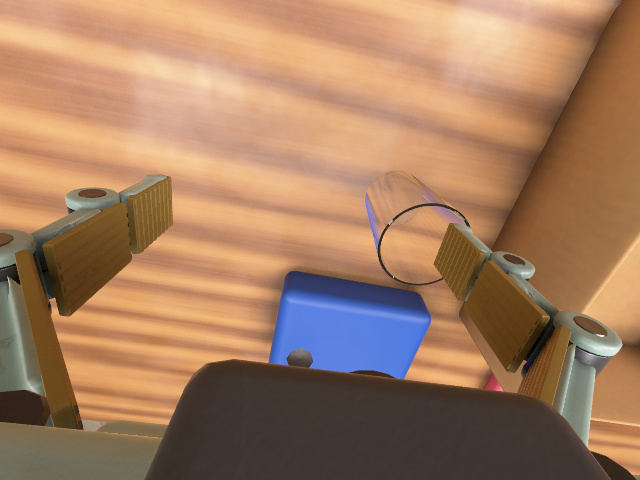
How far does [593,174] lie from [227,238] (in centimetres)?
34.2

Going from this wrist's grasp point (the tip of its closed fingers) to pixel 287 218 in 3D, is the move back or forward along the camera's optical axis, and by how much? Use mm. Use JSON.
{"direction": "forward", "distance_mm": 138}

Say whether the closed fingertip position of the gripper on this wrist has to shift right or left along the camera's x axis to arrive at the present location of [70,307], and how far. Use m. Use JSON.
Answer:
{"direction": "left", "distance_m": 0.090}

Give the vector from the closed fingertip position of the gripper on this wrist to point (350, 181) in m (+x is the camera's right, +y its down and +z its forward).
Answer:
(0.037, -0.049, 0.119)

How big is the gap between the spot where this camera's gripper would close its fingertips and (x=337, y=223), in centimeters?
14.3

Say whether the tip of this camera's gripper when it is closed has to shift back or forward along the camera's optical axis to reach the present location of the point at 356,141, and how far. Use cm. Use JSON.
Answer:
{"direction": "forward", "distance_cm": 10.1}

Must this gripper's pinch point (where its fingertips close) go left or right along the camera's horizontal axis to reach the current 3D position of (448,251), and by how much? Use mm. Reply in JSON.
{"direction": "right", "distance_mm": 88}

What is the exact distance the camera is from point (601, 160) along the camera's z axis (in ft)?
0.80

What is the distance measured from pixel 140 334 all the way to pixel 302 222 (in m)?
0.27

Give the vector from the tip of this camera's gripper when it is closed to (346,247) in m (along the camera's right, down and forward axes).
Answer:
(0.036, 0.020, 0.155)

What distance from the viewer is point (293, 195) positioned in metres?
0.33

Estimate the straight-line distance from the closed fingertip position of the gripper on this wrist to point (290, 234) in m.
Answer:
0.15

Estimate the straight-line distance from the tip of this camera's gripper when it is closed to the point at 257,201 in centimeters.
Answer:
14.6

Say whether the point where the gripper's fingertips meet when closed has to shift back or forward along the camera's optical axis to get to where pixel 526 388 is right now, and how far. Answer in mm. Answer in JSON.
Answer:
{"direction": "back", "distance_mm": 98}

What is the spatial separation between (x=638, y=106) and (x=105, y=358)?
626 mm

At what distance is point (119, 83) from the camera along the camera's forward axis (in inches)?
11.11

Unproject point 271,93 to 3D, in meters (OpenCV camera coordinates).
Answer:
(-0.044, -0.134, 0.287)

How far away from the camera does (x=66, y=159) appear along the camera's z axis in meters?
0.31

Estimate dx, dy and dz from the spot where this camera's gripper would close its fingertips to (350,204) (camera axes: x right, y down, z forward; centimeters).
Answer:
(3.8, -2.7, 13.1)

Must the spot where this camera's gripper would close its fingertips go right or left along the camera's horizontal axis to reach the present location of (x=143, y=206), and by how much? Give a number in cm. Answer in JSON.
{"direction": "left", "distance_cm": 8.6}
